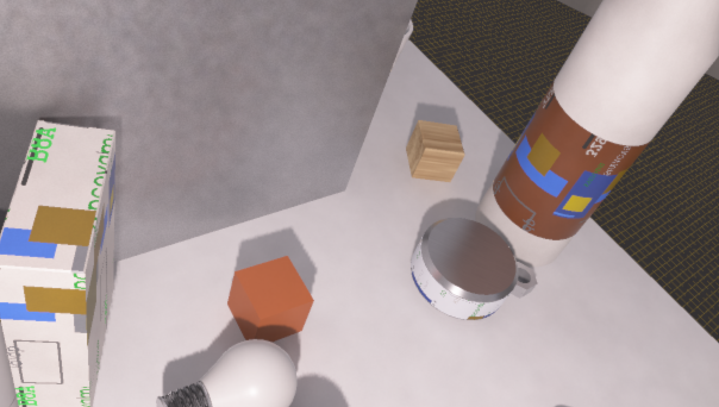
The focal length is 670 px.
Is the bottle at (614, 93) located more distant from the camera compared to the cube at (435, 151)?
No.
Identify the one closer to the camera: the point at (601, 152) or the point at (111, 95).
The point at (111, 95).
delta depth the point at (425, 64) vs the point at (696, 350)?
179 millimeters.
